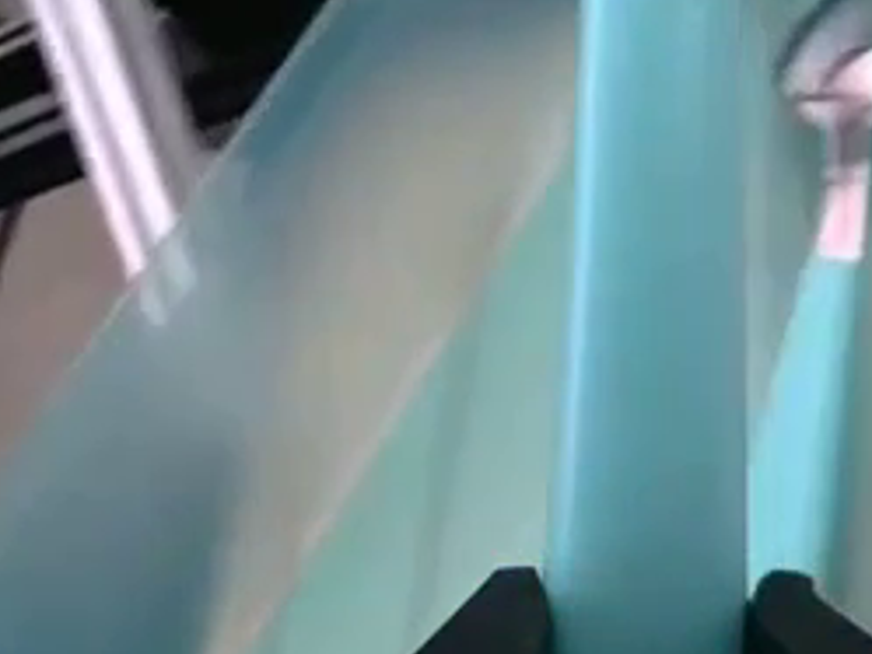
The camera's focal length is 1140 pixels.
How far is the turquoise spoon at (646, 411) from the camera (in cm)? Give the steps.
Physical size ≈ 1.7 cm
Edges: (560, 411), (745, 413)
Apparent size = √((745 − 560)² + (413 − 411)²) = 185 px
Distance = focal length × physical size ÷ apparent size = 1140 × 1.7 ÷ 185 = 10.5 cm
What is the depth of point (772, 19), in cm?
24.7
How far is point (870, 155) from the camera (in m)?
0.219
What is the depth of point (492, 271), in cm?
26.2
